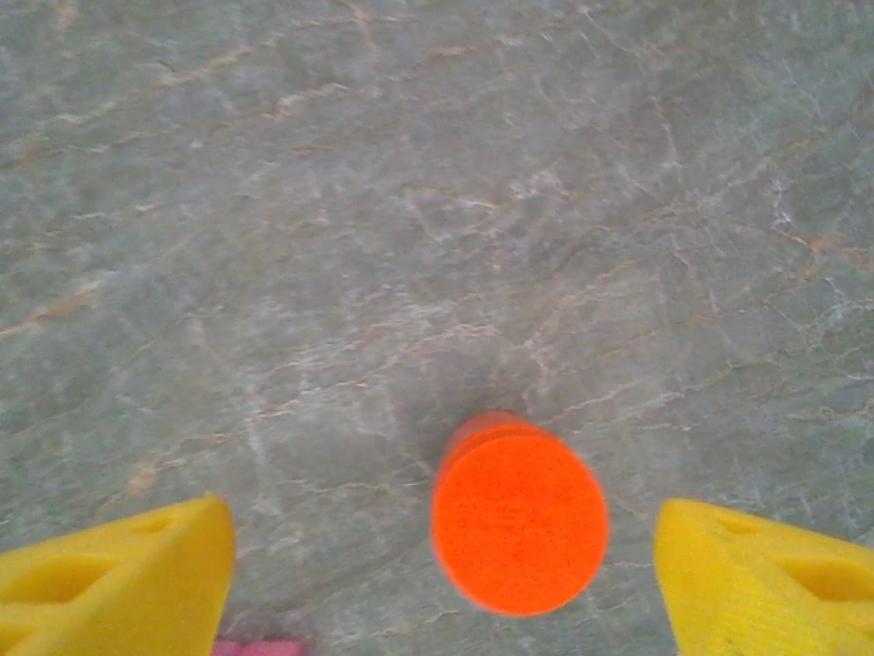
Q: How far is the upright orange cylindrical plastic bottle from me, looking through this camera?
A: 0.151 m.
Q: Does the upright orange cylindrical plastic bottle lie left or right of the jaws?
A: Right.
